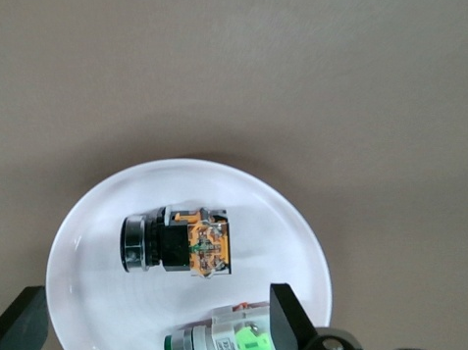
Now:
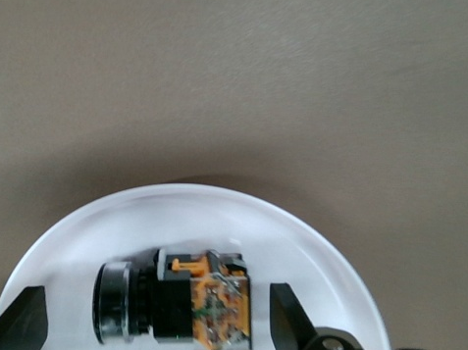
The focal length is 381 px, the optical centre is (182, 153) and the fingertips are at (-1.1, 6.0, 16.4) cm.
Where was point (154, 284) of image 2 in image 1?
[162, 229]
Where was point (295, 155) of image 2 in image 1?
[266, 137]
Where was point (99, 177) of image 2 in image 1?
[120, 156]
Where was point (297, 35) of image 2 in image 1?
[265, 49]
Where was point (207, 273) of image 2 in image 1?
[199, 220]
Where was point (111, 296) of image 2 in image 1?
[132, 238]
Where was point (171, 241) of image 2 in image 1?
[175, 201]
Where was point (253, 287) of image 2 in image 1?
[231, 230]
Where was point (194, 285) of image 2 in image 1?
[190, 229]
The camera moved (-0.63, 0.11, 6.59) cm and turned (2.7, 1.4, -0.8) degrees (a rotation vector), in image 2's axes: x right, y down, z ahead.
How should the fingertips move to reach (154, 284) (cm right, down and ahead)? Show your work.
Match in image 1: (162, 229)
Lens distortion: small
With the camera's turn undone = (162, 229) rotated by (-2.7, -1.4, 0.8) degrees = (151, 248)
Parallax in y = 248 - 284 = -36 px
Pixels from centre = 248 - 153 = 95 px
Depth = (focal length * move down - pixels from centre * move ahead) / parallax = (381 * 0.11 - 95 * 6.59) / (-36) = (41.91 - 626.05) / (-36) = -584.14 / (-36) = 16.2 cm
Right of the camera = (x - centre x) * depth / focal length = (154 - 182) * 16.2 / 381 = -1.2 cm
Down from the camera = (y - centre y) * depth / focal length = (284 - 153) * 16.2 / 381 = 5.6 cm
From the fingertips = (right, down, depth) - fingertips = (-1.2, 5.6, 16.2) - (-1.1, 6.0, 16.4) = (-0.1, -0.4, -0.2) cm
Between the fingers? yes
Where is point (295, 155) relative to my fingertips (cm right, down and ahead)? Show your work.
Match in image 1: (266, 137)
Lens distortion: small
With the camera's turn undone = (266, 137) rotated by (-2.7, -1.4, 0.8) degrees = (256, 156)
Parallax in x = 256 - 295 = -39 px
Pixels from centre = 256 - 182 = 74 px
Depth = (focal length * move right - pixels from centre * move ahead) / parallax = (381 * (-0.63) - 74 * 6.59) / (-39) = (-240.03 - 487.66) / (-39) = -727.69 / (-39) = 18.7 cm
Right of the camera = (x - centre x) * depth / focal length = (295 - 182) * 18.7 / 381 = 5.5 cm
Down from the camera = (y - centre y) * depth / focal length = (155 - 153) * 18.7 / 381 = 0.1 cm
From the fingertips = (right, down, depth) - fingertips = (5.5, 0.1, 18.7) - (-1.1, 6.0, 16.4) = (6.6, -5.9, 2.3) cm
Between the fingers? no
